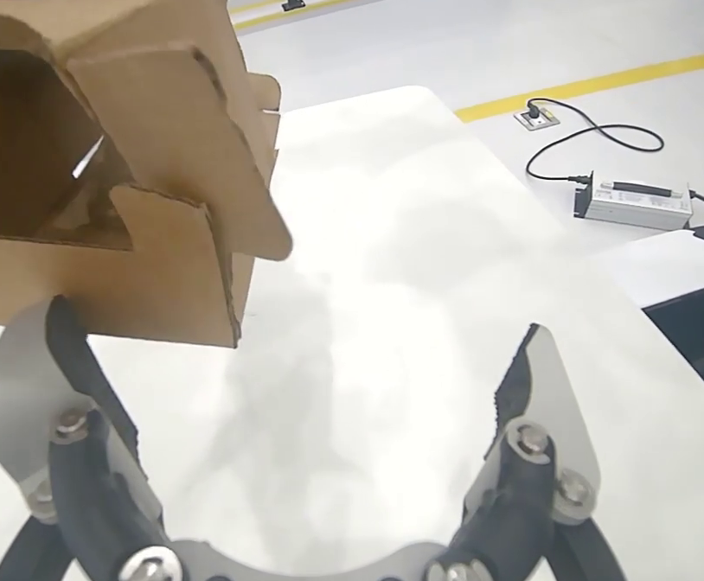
<question>Figure out whether the carton at pixel (169, 129) or the spot at pixel (214, 536) is nearer the camera.</question>
<answer>the carton at pixel (169, 129)</answer>
<question>is the spot at pixel (496, 17) closer than 1.5 m to the camera
Write 1 for yes and 0 for no.</question>
<answer>0</answer>
<question>Depth estimate for the spot at pixel (606, 5), please.</question>
<answer>approx. 2.16 m</answer>
<question>The spot at pixel (288, 81) or the spot at pixel (394, 437): which one is farther away from the camera?</question>
<answer>the spot at pixel (288, 81)</answer>
<question>Could you figure out which of the spot at pixel (552, 43) and the spot at pixel (294, 9) is farther away?</question>
<answer>the spot at pixel (294, 9)</answer>
